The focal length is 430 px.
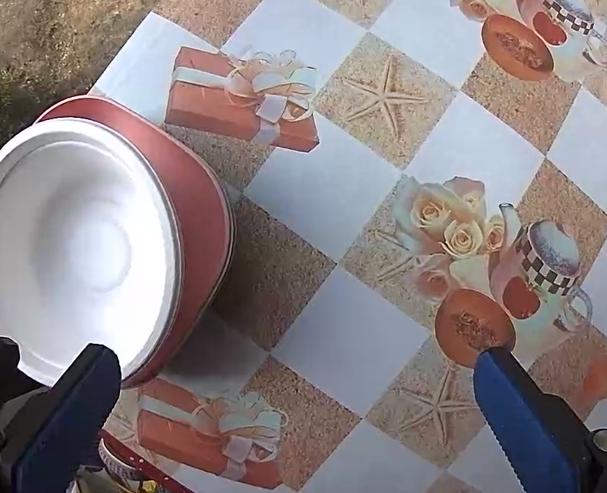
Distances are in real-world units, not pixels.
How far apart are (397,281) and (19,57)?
45.09 inches

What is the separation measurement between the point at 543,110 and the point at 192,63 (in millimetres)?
179

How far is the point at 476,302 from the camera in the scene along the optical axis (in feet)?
0.614

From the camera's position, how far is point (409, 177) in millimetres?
190

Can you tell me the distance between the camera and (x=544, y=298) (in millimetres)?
184

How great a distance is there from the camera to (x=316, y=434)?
18.9 centimetres

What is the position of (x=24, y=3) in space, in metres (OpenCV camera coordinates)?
(-0.773, -0.665, 0.874)

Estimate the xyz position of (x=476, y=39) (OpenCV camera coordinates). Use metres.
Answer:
(0.089, -0.104, 0.189)

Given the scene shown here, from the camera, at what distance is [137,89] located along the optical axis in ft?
0.645

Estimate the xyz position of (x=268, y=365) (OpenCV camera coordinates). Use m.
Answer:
(-0.016, 0.054, 0.191)

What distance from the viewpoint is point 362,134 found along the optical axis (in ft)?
0.629

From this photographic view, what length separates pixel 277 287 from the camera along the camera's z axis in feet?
0.629

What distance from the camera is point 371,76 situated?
0.628 feet

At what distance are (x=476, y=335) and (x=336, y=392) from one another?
7.0 cm

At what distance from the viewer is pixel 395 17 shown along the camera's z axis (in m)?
0.192

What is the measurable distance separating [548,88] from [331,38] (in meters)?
0.115

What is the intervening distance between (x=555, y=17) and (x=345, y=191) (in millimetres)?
160

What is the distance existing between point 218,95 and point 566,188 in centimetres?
17.7
